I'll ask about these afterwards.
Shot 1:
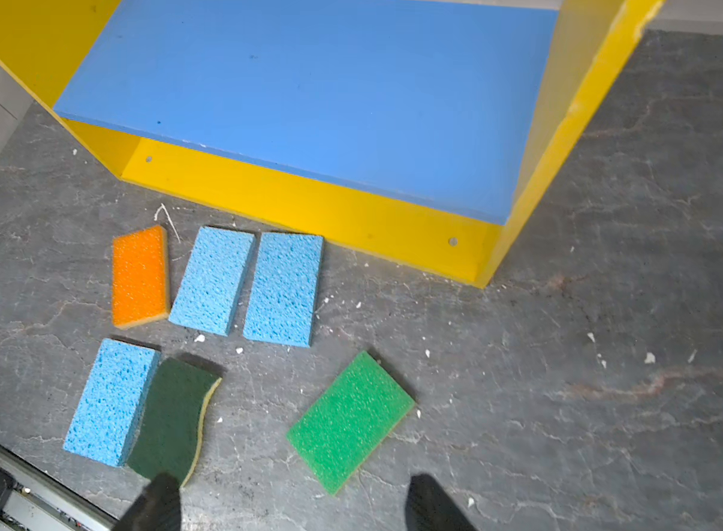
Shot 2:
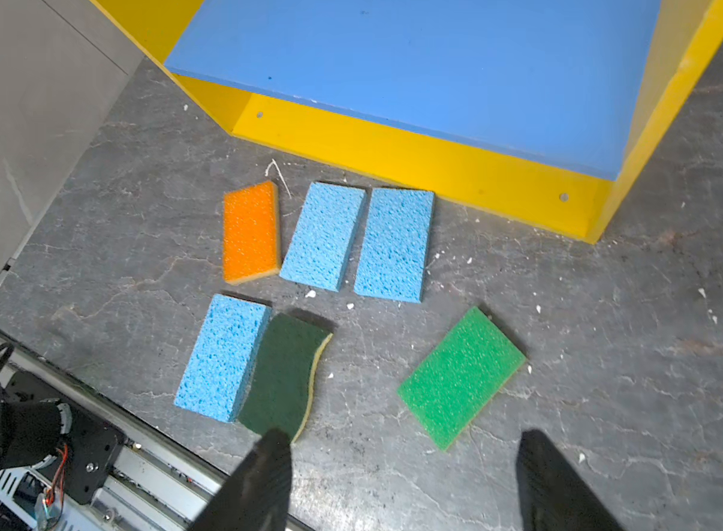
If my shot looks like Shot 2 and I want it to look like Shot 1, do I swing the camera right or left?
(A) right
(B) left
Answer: A
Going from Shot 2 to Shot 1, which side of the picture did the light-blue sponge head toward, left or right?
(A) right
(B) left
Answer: B
